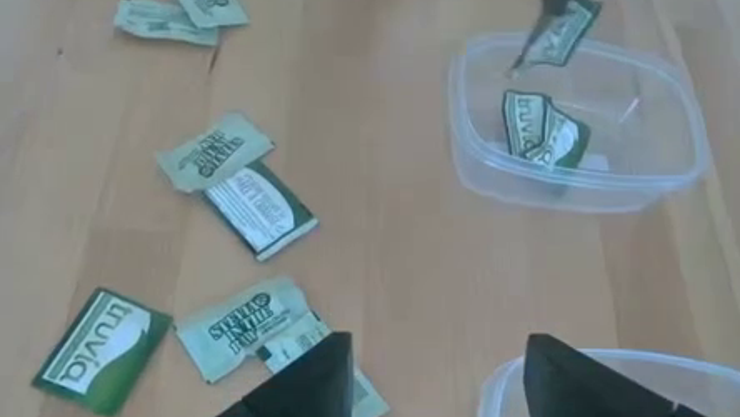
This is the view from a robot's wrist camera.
Considering only the image's vertical axis, to reach the green-and-white packet at (232, 144), which way does the small green-white packet at (99, 357) need to move?
up
Which way across the photo must the small green-white packet at (99, 357) be dragged so that it reaches the green-and-white packet at (232, 144)? Answer right or left.
right
Would the robot find the small green-white packet at (99, 357) too wide for its fingers, which open to 0.7 inches? Return a boolean.
True
